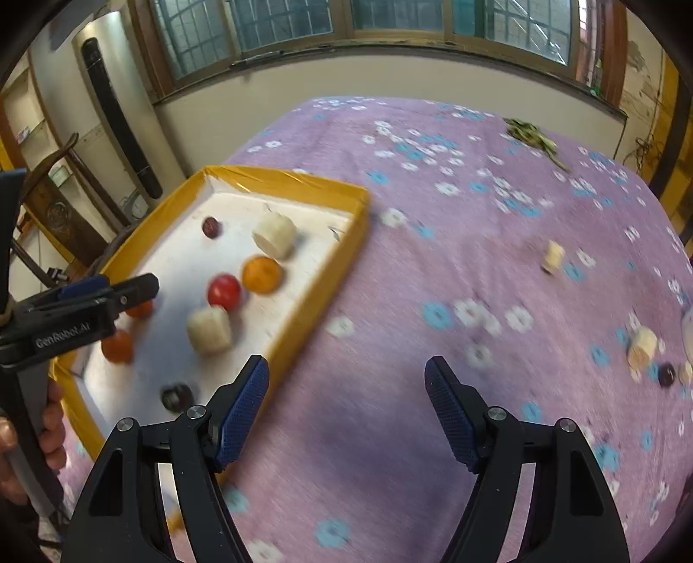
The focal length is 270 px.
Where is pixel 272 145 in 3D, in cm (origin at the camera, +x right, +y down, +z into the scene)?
(-11.9, -23.6, 38.3)

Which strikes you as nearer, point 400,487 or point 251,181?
point 400,487

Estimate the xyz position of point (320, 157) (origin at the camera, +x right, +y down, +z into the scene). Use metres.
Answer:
(-0.033, -0.184, 0.341)

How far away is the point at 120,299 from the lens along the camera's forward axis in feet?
0.384

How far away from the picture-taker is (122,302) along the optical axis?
11.9cm

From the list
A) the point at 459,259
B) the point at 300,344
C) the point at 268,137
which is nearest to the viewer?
the point at 300,344

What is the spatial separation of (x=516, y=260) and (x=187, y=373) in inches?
11.74

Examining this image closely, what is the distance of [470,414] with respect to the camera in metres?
0.073

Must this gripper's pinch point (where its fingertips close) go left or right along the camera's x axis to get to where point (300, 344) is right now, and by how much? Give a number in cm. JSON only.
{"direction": "left", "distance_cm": 3.1}

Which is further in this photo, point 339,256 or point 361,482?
point 339,256

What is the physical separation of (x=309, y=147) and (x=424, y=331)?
324 mm

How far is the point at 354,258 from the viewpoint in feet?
0.741

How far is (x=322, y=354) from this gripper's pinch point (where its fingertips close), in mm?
58

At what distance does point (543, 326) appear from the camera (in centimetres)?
16.8

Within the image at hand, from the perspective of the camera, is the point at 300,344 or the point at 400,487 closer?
the point at 400,487

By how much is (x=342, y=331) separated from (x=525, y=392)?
143 millimetres

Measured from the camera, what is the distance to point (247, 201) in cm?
29.1

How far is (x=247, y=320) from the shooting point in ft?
0.669

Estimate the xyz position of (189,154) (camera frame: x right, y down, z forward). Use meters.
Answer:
(-1.135, -0.991, 1.539)

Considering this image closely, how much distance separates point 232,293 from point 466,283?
0.187 metres

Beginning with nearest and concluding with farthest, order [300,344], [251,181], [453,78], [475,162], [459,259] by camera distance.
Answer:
[300,344] < [459,259] < [251,181] < [475,162] < [453,78]

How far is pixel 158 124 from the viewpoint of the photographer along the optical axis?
1187 millimetres

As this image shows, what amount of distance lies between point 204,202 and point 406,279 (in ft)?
0.892

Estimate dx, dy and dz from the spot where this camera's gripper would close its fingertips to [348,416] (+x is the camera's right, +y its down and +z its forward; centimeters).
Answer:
(0.1, 4.5, 2.8)

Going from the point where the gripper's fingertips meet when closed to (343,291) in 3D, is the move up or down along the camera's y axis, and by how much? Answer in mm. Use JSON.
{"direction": "up", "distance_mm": 34}

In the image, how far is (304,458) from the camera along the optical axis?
14.4cm

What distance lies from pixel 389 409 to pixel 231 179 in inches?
11.67
